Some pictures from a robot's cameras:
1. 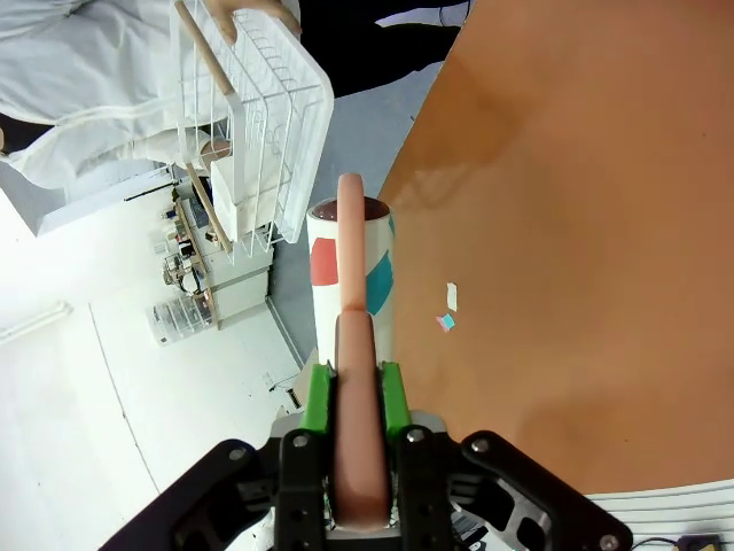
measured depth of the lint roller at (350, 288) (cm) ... 19.1
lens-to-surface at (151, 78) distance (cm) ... 56.1
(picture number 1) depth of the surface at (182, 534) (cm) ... 7.7
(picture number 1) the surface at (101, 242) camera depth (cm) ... 434.4
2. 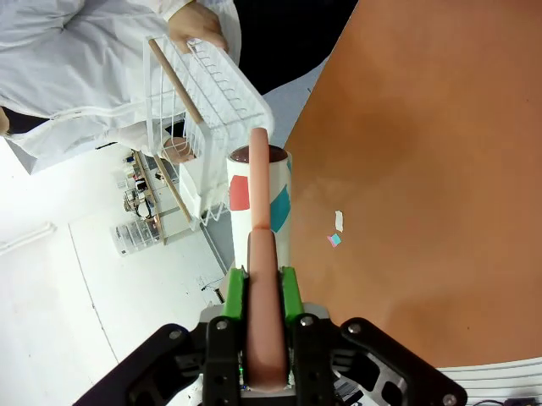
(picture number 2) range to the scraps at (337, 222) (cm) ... 65.4
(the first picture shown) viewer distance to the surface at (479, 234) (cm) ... 54.7
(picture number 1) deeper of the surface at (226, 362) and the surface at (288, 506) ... surface at (226, 362)
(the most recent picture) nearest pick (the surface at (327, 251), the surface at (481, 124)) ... surface at (481, 124)
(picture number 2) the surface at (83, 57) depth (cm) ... 48.2
